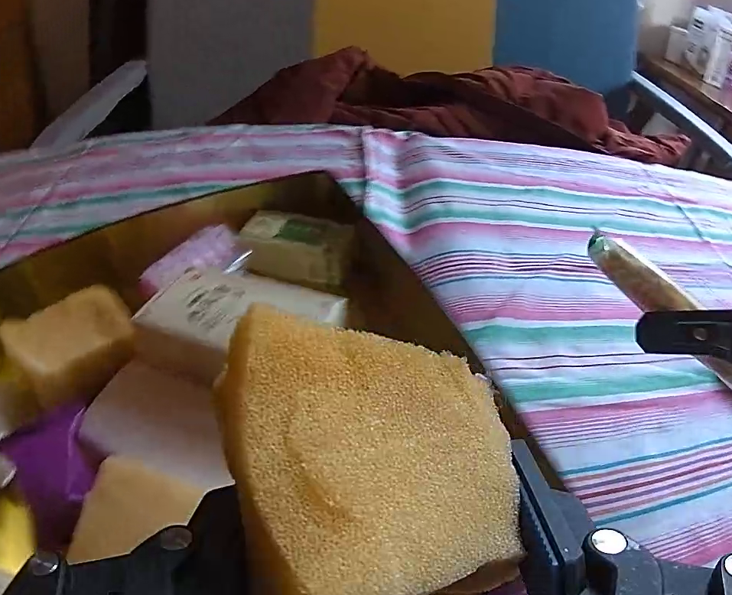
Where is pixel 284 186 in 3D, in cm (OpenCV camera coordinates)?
(-5.6, -7.7, 31.6)

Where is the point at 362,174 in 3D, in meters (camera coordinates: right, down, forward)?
(-0.003, -0.111, 0.417)

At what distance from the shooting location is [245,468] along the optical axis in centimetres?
7.6

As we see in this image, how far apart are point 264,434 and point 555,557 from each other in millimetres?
56

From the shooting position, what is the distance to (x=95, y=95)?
71.4cm

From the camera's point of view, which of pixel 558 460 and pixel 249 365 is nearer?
pixel 249 365

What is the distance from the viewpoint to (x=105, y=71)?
0.912 m

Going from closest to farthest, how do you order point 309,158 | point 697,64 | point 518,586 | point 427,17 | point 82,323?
point 518,586
point 82,323
point 309,158
point 427,17
point 697,64

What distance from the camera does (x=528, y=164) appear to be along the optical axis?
1.503 feet

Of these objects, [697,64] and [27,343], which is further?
[697,64]

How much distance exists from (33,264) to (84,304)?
74mm

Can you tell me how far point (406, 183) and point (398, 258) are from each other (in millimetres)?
192

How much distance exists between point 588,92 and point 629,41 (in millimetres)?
503

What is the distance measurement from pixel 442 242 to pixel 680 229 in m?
0.271

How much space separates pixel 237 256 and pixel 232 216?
3.7 centimetres

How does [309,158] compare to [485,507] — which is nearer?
[485,507]

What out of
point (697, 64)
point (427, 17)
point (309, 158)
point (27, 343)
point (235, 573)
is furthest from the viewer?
point (697, 64)

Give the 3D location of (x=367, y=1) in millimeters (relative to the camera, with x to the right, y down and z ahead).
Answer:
(-4, -608, 826)

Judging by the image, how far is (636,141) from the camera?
23.45 inches

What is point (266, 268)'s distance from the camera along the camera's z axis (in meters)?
0.306

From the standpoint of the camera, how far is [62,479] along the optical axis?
0.166m

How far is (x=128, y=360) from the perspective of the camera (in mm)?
234

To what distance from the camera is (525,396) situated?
0.797 feet
